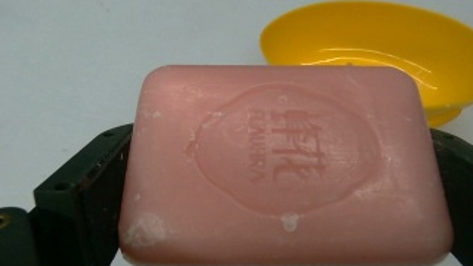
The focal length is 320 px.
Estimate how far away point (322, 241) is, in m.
0.070
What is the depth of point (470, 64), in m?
0.177
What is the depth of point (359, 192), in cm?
7.3
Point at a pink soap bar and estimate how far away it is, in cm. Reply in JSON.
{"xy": [283, 170], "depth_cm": 7.5}
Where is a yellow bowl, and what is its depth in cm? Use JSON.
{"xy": [362, 33], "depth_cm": 20.3}
